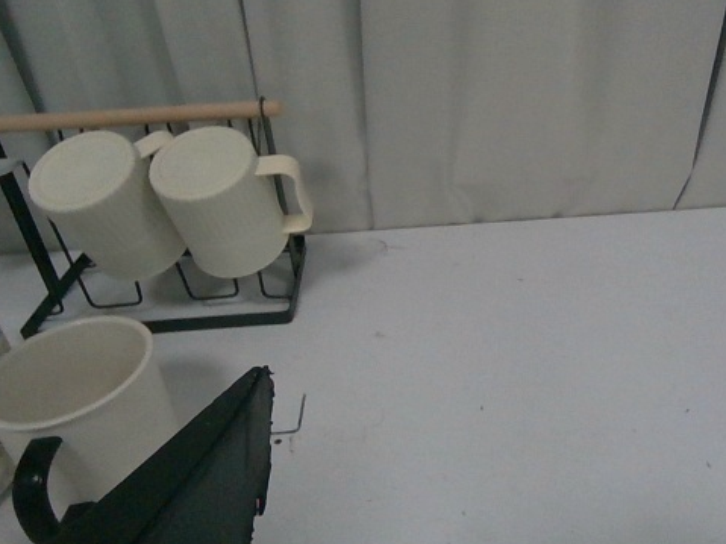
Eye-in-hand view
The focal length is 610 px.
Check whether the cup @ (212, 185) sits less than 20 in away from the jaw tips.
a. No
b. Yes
b
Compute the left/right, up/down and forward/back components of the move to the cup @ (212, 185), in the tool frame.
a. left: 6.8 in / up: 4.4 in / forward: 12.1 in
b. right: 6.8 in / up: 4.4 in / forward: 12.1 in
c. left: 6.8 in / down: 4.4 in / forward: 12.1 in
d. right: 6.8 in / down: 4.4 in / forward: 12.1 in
c
